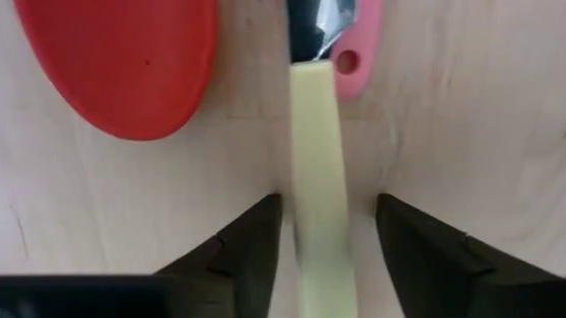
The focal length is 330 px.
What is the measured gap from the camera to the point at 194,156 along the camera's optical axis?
82mm

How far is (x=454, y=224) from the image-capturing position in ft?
0.292

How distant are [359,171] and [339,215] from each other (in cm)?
1.4

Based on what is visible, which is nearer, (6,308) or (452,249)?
(6,308)

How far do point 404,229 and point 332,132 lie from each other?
3.1 cm

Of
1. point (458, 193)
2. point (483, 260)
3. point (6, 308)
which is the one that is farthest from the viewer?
point (458, 193)

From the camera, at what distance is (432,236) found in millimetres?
72

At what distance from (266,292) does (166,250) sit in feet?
0.104

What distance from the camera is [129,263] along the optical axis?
9.7 cm

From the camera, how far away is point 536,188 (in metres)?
0.084

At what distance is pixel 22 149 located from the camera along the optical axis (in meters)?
0.084

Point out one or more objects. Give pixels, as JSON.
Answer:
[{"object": "pink handle", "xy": [352, 28]}, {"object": "red spoon bowl", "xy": [111, 50]}]

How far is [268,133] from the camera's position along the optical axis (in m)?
0.083

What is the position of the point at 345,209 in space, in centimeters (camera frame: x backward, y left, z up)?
(-8.8, -1.7, -1.3)

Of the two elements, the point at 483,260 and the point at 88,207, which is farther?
the point at 88,207

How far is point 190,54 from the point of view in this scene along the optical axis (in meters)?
0.072

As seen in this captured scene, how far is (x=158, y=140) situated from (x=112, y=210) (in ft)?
0.082

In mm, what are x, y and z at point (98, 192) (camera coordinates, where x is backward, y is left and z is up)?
(-87, 48, -9)
